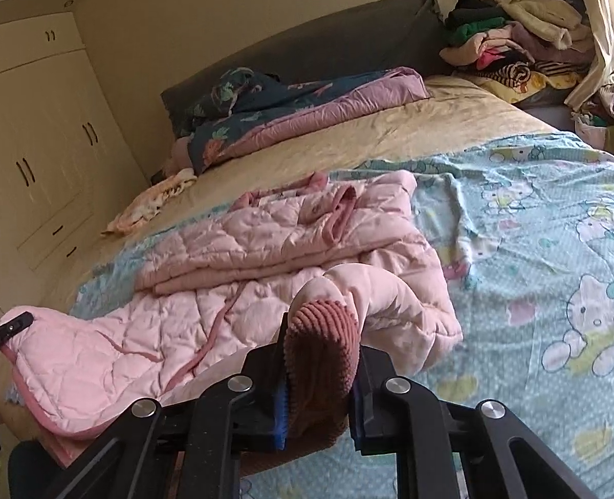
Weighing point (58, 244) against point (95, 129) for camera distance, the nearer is point (58, 244).
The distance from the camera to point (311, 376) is 8 cm.
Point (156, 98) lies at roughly 229 cm from the camera.
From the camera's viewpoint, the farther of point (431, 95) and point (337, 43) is point (337, 43).
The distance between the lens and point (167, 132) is 247 cm.
